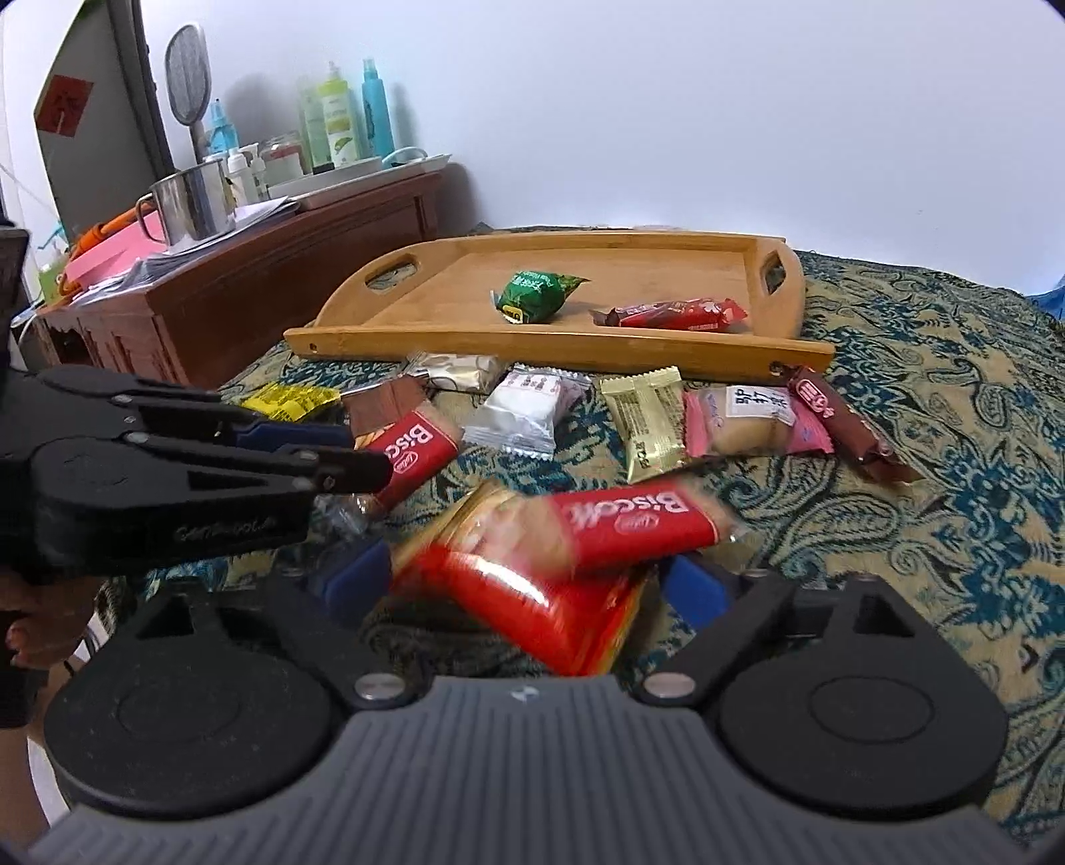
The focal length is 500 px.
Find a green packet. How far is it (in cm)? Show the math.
Pixel: (534, 295)
Endpoints: (504, 317), (561, 274)
Size in pixels = √((561 − 504)² + (317 − 274)²) = 71 px
Physical size ≈ 4.7 cm
Distance from the camera = focal length × physical size ÷ size in pixels = 500 × 4.7 ÷ 71 = 33.1 cm
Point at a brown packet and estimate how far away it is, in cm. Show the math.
Pixel: (645, 404)
Endpoints: (618, 431), (684, 411)
Size in pixels = √((684 − 618)² + (431 − 411)²) = 69 px
Physical size ≈ 3.2 cm
Distance from the camera = focal length × physical size ÷ size in pixels = 500 × 3.2 ÷ 69 = 23.2 cm
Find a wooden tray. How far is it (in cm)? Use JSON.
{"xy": [441, 307], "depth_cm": 38.9}
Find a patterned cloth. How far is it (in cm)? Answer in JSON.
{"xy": [952, 364], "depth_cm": 24.2}
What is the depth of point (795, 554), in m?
0.16
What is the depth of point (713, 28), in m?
0.44
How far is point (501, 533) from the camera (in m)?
0.13
